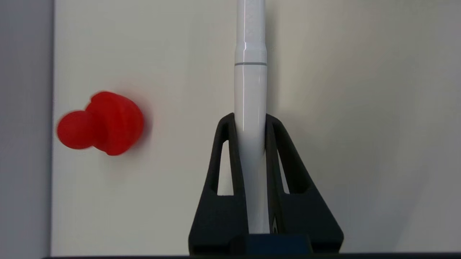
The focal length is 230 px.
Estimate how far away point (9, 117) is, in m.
0.189
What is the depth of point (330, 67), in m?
0.132
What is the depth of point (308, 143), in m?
0.144
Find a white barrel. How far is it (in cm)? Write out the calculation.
Location: (250, 108)
Edges: (235, 116), (265, 116)
Span in the image = 265 - 235 = 30 px
Real span ≈ 1.6 cm
Depth = focal length * real span / span in the image = 230 * 1.6 / 30 = 12.3 cm
